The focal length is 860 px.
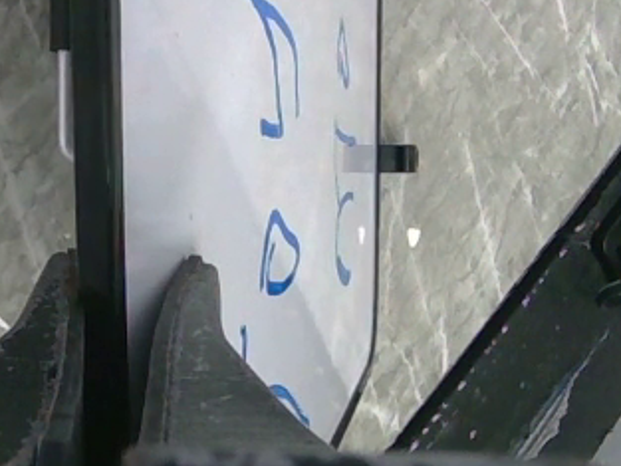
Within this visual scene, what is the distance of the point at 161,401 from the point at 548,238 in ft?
1.50

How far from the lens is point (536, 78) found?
48.7cm

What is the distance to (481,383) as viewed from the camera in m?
0.49

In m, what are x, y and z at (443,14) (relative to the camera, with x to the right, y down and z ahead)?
(0.066, -0.111, 0.442)

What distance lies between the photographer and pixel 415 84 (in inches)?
17.20

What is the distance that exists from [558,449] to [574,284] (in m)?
0.09

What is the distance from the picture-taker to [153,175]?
0.415 ft

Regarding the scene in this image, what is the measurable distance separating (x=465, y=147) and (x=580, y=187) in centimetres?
9.3

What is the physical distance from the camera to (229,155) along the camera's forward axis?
16.1cm

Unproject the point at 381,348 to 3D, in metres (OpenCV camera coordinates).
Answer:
(0.034, 0.057, 0.445)

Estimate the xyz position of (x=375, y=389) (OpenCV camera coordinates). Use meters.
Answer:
(0.031, 0.078, 0.446)

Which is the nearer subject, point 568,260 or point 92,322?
point 92,322

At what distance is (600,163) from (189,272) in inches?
17.17

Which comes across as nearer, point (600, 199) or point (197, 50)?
point (197, 50)

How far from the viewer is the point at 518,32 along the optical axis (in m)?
0.47

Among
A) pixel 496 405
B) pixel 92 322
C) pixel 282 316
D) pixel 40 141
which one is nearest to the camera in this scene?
pixel 92 322

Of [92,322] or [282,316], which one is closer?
[92,322]

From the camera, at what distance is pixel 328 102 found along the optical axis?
0.26 m

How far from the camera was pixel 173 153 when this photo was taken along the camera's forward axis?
134 mm

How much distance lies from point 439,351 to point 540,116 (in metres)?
0.14

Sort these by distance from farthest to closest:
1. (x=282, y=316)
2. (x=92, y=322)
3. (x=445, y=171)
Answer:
(x=445, y=171) > (x=282, y=316) > (x=92, y=322)

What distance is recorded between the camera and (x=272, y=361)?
19.9 centimetres
